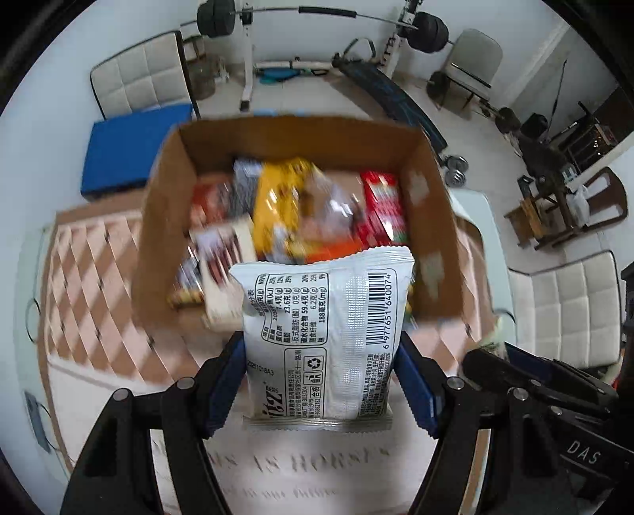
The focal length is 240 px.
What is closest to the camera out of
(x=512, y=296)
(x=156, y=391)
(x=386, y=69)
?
(x=156, y=391)

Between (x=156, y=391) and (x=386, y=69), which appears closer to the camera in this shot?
(x=156, y=391)

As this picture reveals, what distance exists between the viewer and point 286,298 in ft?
0.321

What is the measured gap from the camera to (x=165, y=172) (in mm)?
225

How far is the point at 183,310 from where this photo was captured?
0.803 feet

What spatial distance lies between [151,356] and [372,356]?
29.8 cm

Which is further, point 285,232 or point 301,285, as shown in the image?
point 285,232

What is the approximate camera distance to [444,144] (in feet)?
4.080

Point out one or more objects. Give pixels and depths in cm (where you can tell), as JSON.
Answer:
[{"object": "open brown cardboard box", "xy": [432, 254], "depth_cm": 26.2}, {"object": "worktop", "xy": [79, 317]}]

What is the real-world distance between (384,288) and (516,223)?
1796 mm

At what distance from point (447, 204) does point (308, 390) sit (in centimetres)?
23.0

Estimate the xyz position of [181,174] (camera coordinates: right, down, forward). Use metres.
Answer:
(-0.177, -0.123, 0.262)

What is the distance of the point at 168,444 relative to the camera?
4.5 cm

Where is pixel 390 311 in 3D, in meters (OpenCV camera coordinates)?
(0.030, 0.017, 0.097)

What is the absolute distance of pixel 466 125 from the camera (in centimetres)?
150.8

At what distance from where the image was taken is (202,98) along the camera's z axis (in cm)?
130.6

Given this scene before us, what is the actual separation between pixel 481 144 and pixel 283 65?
1656 mm

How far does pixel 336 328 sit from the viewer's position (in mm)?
98
